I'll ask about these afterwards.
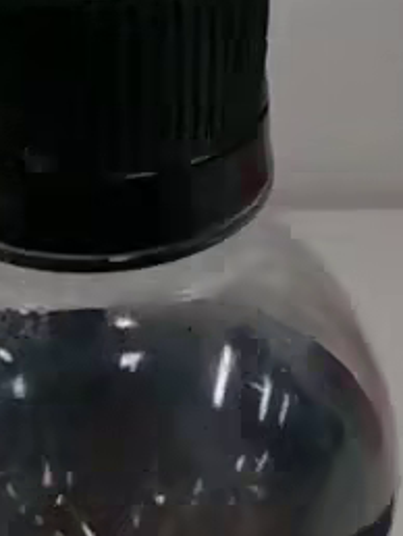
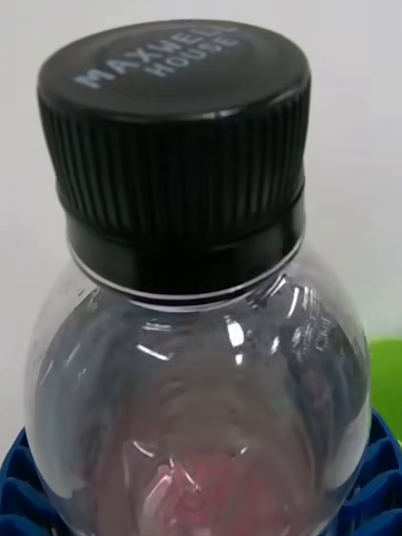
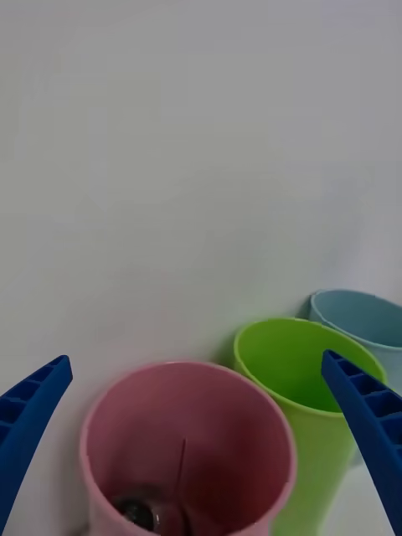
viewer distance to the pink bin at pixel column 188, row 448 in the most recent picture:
354 mm
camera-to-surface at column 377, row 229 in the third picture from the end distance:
362 mm
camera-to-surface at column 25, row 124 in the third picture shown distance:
197 mm
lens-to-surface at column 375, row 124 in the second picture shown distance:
353 mm
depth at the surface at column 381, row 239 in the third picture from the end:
354 mm
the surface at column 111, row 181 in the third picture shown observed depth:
243 mm
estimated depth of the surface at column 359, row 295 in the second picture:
419 mm
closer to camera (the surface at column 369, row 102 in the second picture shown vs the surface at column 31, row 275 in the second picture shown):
the surface at column 31, row 275 in the second picture shown
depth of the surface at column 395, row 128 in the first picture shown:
352 mm
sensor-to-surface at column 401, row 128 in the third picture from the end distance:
353 mm
